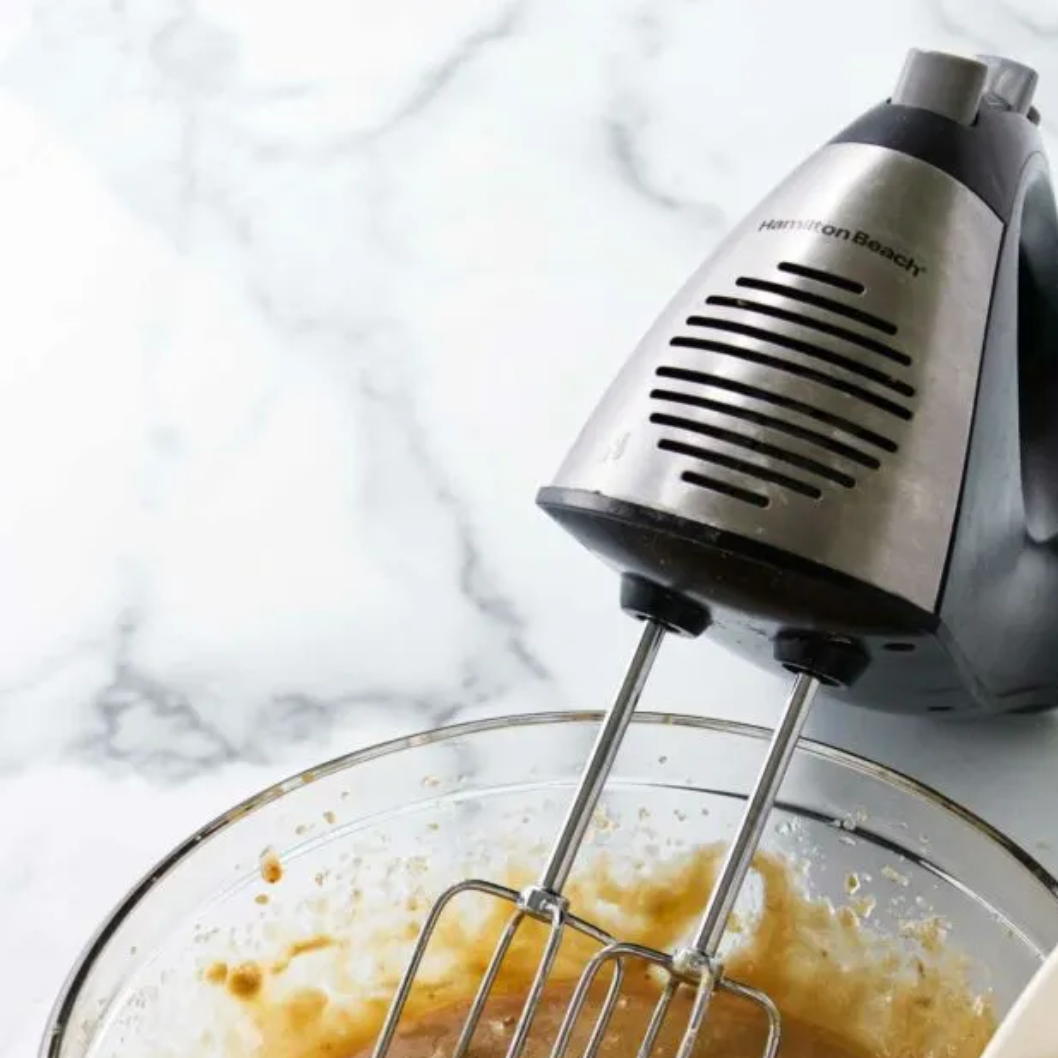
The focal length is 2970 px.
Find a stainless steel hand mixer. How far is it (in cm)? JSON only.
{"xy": [827, 508], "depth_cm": 68.0}
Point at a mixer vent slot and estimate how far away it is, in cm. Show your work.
Position in the image: (784, 405)
Edges: (657, 369), (897, 448)
Size in the image = √((897 - 657)² + (448 - 369)²) = 253 px
Real size ≈ 5.9 cm
Distance = focal length × real size / size in the image = 2970 × 5.9 / 253 = 69.3 cm
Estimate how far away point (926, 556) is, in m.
0.69
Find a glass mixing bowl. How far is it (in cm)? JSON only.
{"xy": [407, 854], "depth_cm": 78.2}
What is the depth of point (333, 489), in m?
0.92
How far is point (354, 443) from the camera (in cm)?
93.7
